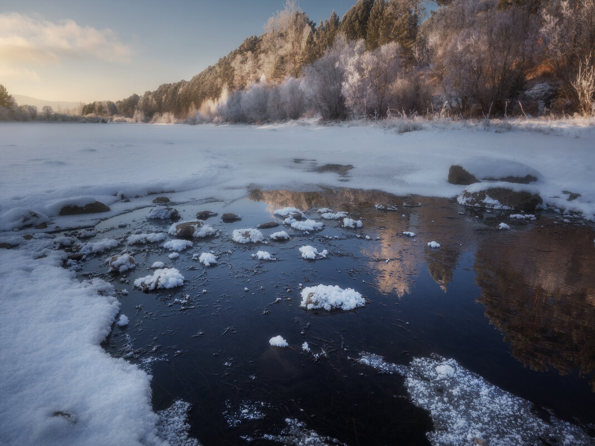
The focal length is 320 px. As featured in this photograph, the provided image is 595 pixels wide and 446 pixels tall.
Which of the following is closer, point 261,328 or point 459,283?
point 261,328

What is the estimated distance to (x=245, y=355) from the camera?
8.24 ft

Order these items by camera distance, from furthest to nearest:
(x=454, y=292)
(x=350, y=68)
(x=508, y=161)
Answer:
(x=350, y=68) > (x=508, y=161) > (x=454, y=292)

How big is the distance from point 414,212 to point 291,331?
4090 millimetres

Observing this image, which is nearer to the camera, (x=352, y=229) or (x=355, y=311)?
(x=355, y=311)

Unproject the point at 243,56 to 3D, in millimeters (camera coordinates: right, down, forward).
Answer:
(-9032, -28138, 54368)

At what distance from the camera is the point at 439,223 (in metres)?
5.37

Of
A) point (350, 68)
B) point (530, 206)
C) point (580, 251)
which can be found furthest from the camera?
point (350, 68)

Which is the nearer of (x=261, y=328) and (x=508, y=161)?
(x=261, y=328)

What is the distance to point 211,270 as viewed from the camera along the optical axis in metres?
3.86

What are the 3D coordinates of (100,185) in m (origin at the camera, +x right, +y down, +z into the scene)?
(-4.25, -0.82, 7.03)

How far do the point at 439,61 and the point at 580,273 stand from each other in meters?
15.0

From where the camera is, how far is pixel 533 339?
2.62 m

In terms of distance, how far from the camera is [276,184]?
825 centimetres

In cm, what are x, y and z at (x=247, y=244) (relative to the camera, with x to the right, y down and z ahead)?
(-72, 30, 461)

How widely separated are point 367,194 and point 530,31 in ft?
45.6

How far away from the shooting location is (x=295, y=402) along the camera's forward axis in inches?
82.0

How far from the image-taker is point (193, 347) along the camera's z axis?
261 centimetres

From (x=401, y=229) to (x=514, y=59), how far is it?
1162 cm

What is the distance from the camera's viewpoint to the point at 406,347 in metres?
2.57

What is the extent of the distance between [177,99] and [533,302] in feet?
246

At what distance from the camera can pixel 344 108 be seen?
68.8 ft

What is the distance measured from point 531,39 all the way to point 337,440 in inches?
709
